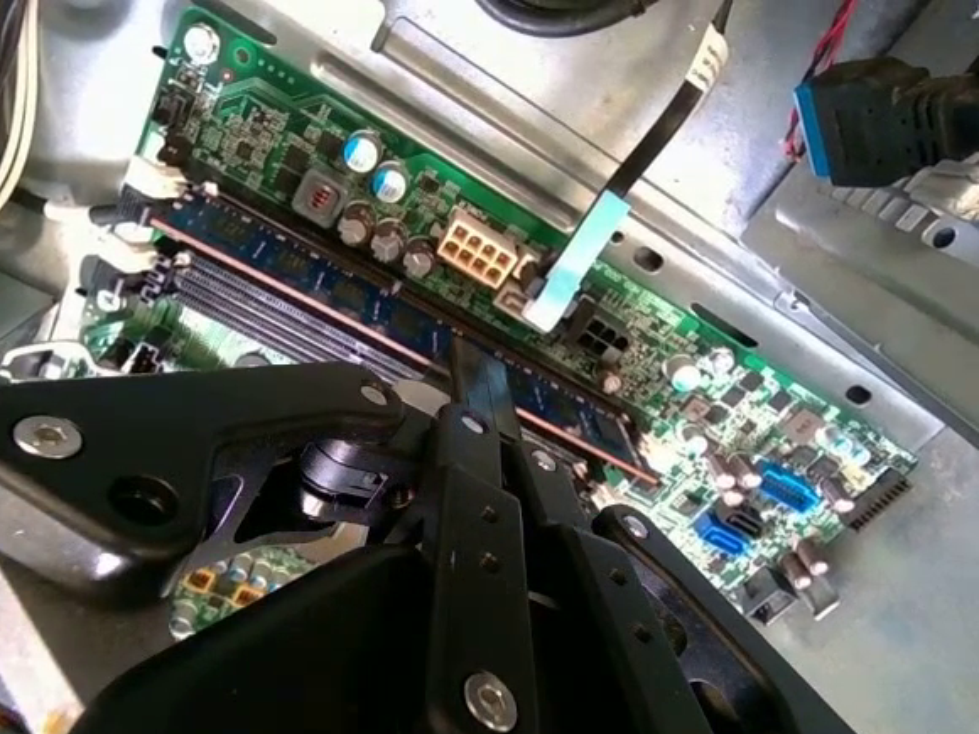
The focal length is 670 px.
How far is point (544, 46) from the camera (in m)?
0.17
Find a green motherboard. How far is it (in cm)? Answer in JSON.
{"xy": [242, 118], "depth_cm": 16.3}
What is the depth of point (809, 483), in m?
0.21
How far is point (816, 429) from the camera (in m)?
0.20
